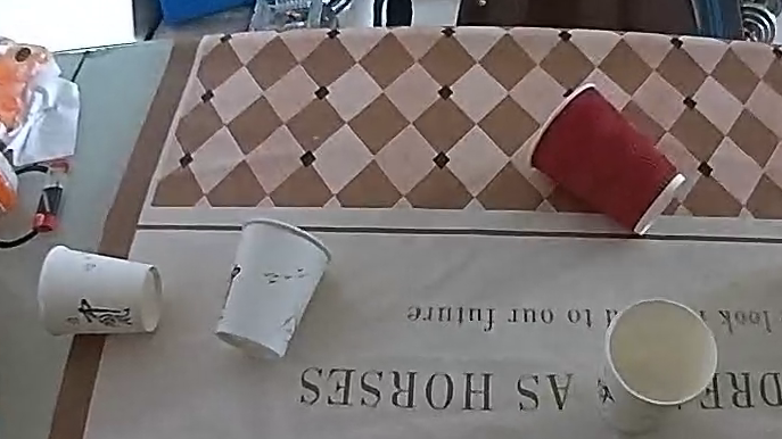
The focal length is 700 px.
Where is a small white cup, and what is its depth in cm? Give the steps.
Pixel: (281, 264)
Opposite edges: (236, 347), (294, 226)
Size in the image = sqrt((294 - 236)**2 + (347 - 226)**2) = 134 px
Real size ~ 9.9 cm
Depth = focal length * real size / size in the image = 700 * 9.9 / 134 = 51.7 cm
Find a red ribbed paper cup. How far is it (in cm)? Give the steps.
Pixel: (592, 151)
Opposite edges: (551, 116), (664, 211)
Size in the image = sqrt((664 - 551)**2 + (211 - 116)**2) = 148 px
Real size ~ 11.8 cm
Depth = focal length * real size / size in the image = 700 * 11.8 / 148 = 55.8 cm
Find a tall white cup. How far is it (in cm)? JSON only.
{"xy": [85, 295], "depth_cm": 48.9}
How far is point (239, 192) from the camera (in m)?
0.609
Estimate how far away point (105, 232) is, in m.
0.589
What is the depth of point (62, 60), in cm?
72.1
